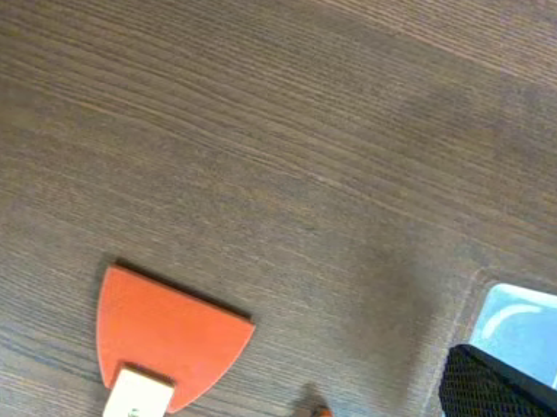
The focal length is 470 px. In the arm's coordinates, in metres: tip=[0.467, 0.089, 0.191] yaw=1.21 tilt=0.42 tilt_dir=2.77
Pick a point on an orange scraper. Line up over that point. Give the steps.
Orange scraper: at (173, 340)
Where the gripper would land: (218, 248)
Error right in the image ≈ -0.028 m
Error up in the image ≈ -0.056 m
Image right, in the arm's axes = (cos(yaw), sin(yaw)) = (cos(1.21), sin(1.21)) = (0.353, 0.936)
Image up, in the arm's axes = (-sin(yaw), cos(yaw)) = (-0.936, 0.353)
Move = error right × image right + error up × image up = -0.028 × (0.353, 0.936) + (-0.056) × (-0.936, 0.353) = (0.043, -0.046) m
Goal = tip + move = (0.467, 0.089) + (0.043, -0.046) = (0.510, 0.043) m
Length of the move = √(0.043² + (-0.046)²) = 0.063 m
Lined up already (within 0.02 m)? 0.063 ≥ 0.02, so no
